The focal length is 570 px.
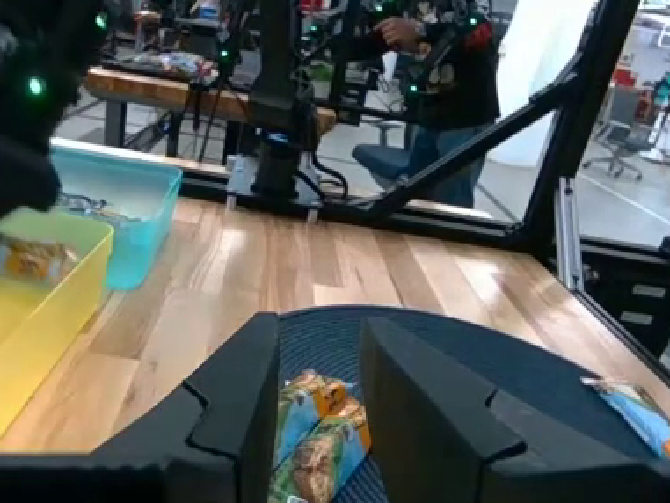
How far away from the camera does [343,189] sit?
846 millimetres

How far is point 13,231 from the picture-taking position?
1.483ft

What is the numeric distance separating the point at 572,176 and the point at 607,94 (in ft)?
0.38

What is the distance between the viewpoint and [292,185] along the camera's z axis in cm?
78.5

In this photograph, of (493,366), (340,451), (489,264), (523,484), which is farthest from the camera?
(489,264)

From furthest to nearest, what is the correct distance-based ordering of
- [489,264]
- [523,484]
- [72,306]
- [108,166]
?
1. [489,264]
2. [108,166]
3. [72,306]
4. [523,484]

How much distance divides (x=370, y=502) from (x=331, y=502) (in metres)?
0.02

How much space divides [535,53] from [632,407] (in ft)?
10.99

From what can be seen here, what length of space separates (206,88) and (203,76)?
144mm

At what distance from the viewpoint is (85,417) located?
34.5 cm

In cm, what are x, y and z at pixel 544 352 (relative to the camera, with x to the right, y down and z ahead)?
(19.4, 9.5, 55.6)

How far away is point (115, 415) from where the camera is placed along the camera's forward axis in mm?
353

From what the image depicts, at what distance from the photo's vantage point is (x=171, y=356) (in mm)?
426

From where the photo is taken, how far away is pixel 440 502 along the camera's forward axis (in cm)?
7.0

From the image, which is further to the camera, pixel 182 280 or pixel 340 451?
pixel 182 280

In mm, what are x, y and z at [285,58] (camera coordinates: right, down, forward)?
(-59, -227, 667)

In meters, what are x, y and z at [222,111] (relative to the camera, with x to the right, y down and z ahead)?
(-0.394, -0.486, 1.946)

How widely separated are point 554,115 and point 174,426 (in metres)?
0.83

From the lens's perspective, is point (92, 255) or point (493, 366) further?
point (493, 366)

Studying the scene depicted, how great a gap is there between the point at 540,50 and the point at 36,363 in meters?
3.59

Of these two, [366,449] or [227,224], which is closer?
[366,449]

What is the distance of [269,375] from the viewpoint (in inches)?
3.14

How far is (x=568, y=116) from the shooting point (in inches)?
30.88
